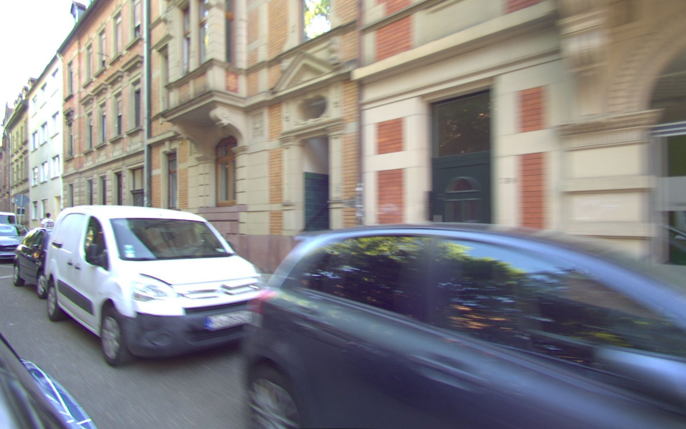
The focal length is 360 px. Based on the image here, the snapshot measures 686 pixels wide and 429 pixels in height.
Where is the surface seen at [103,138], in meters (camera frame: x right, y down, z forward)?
(-12.11, -3.74, 18.44)

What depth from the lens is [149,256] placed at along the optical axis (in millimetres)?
4336

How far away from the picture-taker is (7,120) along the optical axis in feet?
130

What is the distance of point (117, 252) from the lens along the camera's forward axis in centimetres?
410

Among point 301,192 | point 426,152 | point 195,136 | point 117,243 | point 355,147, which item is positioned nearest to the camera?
point 117,243

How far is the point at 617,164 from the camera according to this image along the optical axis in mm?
4419

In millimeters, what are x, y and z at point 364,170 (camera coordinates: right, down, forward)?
(529, -820, 7040)

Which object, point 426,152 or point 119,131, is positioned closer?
point 426,152

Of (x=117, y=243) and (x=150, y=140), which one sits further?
(x=150, y=140)

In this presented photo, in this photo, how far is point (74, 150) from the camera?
20.9m

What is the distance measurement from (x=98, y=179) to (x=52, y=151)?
10270 millimetres

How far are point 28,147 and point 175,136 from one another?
2810cm

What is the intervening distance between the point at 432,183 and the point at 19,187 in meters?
44.0

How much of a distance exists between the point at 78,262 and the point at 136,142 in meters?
12.2

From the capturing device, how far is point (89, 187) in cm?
1985

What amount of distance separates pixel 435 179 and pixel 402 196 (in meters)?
0.64

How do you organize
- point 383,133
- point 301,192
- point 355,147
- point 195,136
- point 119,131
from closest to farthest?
point 383,133 < point 355,147 < point 301,192 < point 195,136 < point 119,131

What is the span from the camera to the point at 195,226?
524 cm

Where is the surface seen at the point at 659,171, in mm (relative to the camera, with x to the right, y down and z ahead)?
(3895, -497, 4318)

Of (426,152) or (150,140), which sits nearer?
(426,152)

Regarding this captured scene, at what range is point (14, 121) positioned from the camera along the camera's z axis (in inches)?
1374

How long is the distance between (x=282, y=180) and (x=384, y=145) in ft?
10.3

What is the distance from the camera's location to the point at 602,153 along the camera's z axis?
176 inches
